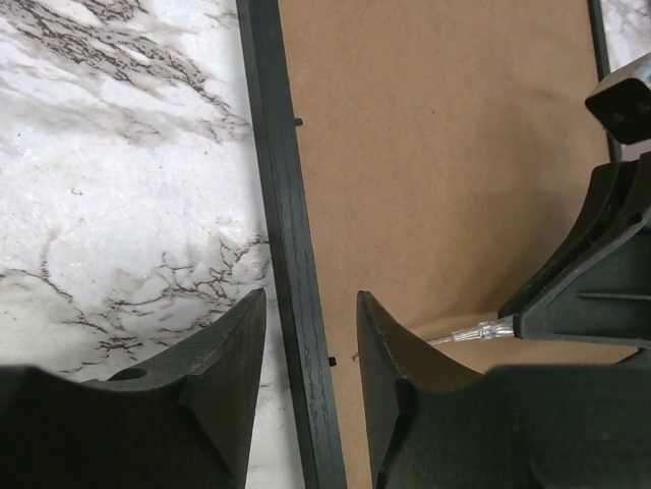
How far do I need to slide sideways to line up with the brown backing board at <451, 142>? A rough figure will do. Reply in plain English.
Just about 8 cm to the right.
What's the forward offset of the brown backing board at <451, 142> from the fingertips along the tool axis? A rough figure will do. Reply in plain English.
Close to 13 cm.
